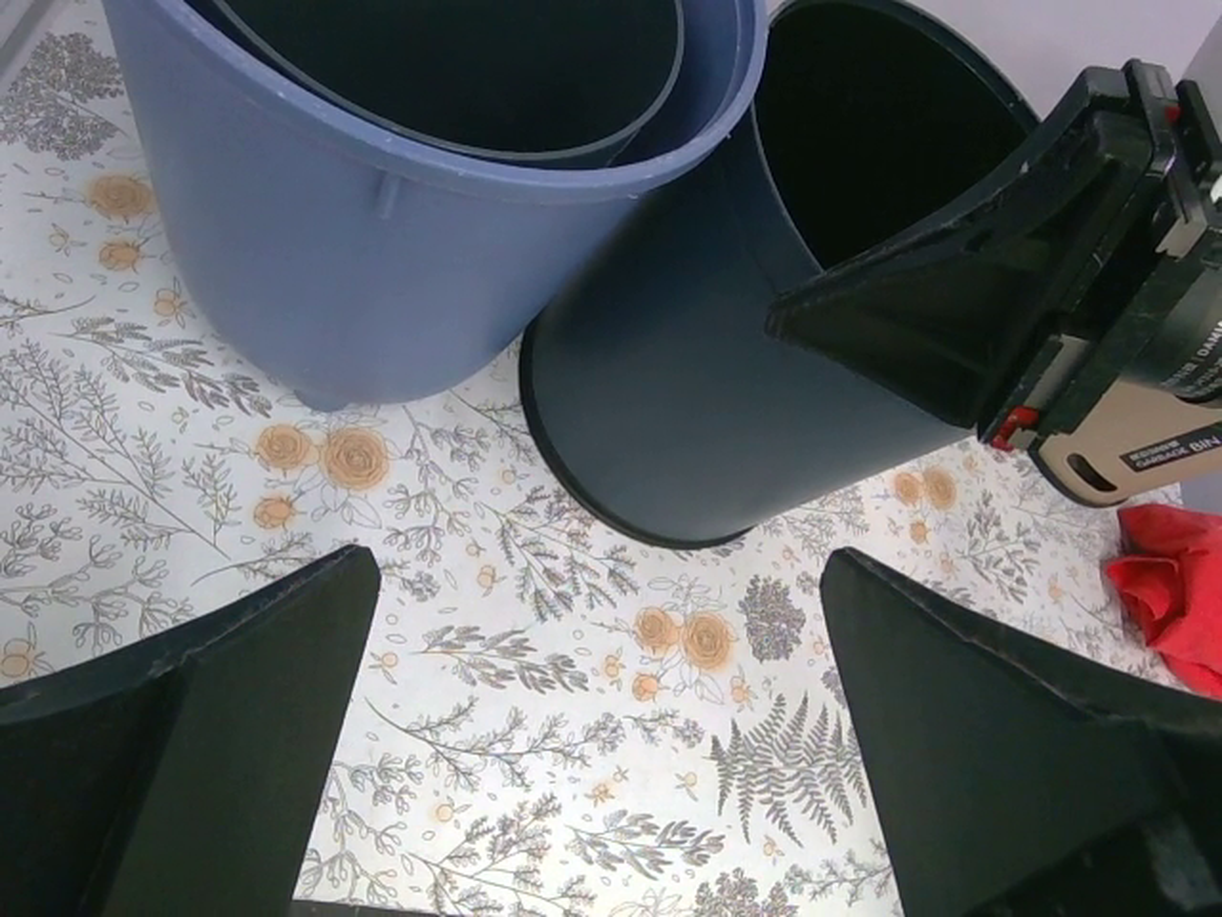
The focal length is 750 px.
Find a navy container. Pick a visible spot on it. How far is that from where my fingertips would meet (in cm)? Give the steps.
Where the fingertips would meet: at (596, 562), depth ~ 14.9 cm
Navy container: at (676, 419), depth ~ 39.2 cm
Forward = object depth - fingertip depth = 39.2 - 14.9 = 24.3 cm
Right of the fingertips ~ 3.6 cm
Down from the fingertips ~ -4.5 cm
Straight-line distance = sqrt(forward**2 + right**2 + down**2) = sqrt(24.3**2 + 3.6**2 + (-4.5)**2) = 25.0 cm
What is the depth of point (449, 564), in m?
0.453
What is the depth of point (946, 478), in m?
0.668
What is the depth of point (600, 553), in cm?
49.9
